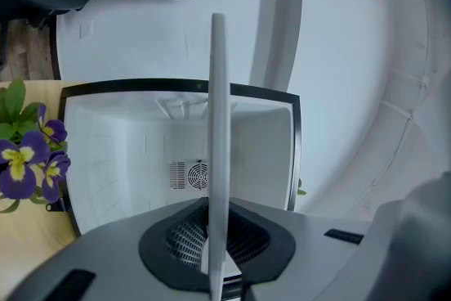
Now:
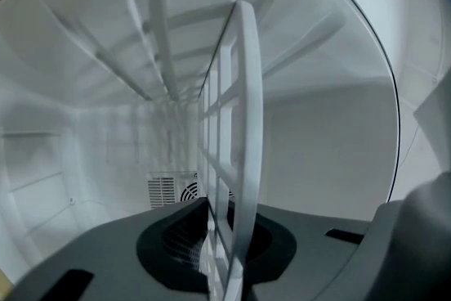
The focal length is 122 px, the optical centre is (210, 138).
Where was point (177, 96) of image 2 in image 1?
[188, 117]
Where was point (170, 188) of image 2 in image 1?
[182, 169]
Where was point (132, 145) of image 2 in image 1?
[161, 142]
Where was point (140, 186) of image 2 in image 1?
[164, 167]
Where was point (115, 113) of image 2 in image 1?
[151, 124]
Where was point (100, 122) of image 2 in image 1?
[141, 129]
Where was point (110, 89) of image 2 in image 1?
[158, 114]
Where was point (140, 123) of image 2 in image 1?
[167, 130]
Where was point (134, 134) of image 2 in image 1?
[162, 136]
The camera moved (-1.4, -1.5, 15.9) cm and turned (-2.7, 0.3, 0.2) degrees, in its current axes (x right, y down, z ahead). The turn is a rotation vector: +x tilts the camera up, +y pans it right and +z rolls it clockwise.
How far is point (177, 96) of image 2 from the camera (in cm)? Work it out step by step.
Match in image 1: (188, 117)
Lens distortion: small
Corrected for the turn = (188, 117) rotated by (2.7, -0.3, -0.2) degrees = (187, 111)
Parallax in y = 111 − 96 = 15 px
Pixels from centre = 111 − 138 = -27 px
Depth = (focal length × move down − pixels from centre × move ahead) / parallax = (122 × (-1.5) − (-27) × 15.9) / 15 = (-183 − (-429.3)) / 15 = 246.3 / 15 = 16.4 cm
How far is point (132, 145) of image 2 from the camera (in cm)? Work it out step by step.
Match in image 1: (161, 142)
Lens distortion: too large to triangulate
Estimated depth ≈ 18.7 cm
